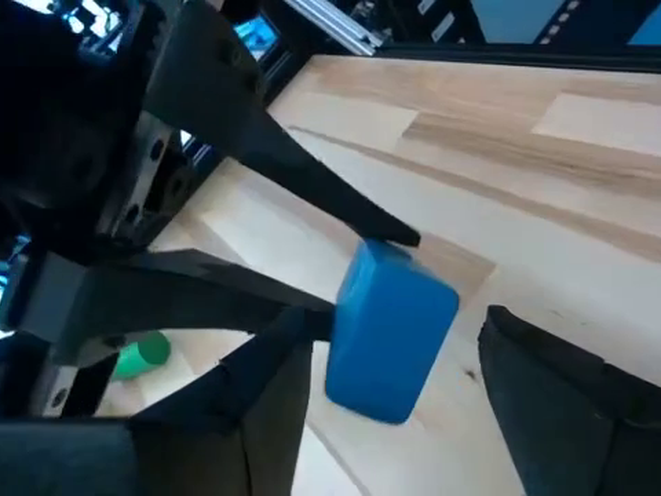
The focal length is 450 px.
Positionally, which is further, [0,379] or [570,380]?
[0,379]

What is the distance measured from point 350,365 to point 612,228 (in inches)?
6.74

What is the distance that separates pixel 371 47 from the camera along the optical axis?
1.467 feet

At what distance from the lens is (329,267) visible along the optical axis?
12.28 inches

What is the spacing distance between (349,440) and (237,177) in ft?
1.026

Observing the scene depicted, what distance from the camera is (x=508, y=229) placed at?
0.243 m

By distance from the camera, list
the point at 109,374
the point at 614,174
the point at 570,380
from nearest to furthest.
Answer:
the point at 570,380 → the point at 109,374 → the point at 614,174

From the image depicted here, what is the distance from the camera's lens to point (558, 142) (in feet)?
0.833

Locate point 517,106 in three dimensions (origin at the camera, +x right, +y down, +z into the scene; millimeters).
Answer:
(123, -93, 289)

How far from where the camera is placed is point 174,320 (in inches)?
4.77

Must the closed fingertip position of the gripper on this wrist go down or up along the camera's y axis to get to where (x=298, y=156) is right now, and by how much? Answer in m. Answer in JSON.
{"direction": "up", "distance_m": 0.044}

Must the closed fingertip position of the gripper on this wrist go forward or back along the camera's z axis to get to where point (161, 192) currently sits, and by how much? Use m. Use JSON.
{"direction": "forward", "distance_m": 0.038}

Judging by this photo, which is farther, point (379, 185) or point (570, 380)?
point (379, 185)

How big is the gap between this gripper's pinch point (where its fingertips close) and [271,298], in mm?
36

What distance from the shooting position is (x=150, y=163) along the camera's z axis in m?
0.131

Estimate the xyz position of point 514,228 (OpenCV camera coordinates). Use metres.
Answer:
(0.101, -0.011, 0.241)

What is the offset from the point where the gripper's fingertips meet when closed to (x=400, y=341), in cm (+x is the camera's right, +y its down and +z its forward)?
(0.1, 0.2, -0.4)

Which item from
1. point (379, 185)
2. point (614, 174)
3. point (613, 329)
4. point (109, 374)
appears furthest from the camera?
point (379, 185)

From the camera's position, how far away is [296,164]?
0.118 m

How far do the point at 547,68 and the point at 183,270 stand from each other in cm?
28.2

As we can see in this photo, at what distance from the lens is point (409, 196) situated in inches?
11.96

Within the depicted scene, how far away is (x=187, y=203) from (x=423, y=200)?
30.5 centimetres

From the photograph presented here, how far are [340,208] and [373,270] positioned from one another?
0.025 metres

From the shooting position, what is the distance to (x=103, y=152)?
11.8 centimetres

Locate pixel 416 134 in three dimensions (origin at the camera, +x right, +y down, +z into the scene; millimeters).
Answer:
(65, -86, 335)

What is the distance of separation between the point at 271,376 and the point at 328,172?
6.3 cm
